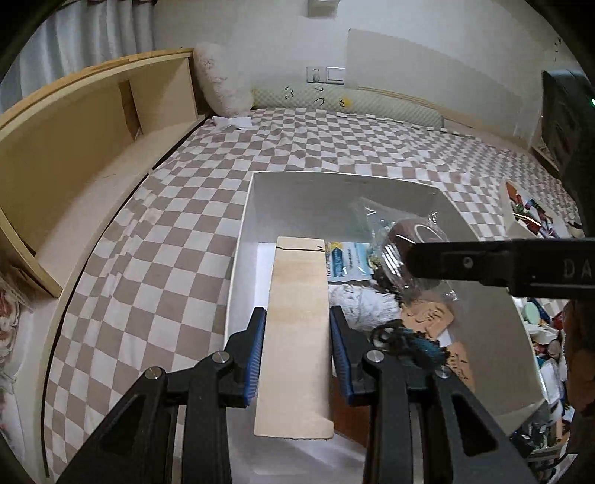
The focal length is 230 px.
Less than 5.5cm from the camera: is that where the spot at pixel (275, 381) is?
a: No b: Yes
a

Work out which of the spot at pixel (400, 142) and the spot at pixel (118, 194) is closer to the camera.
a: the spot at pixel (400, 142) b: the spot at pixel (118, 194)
b

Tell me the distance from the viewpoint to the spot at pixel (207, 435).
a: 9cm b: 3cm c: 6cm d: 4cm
d

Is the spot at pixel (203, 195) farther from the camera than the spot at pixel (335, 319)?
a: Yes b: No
a

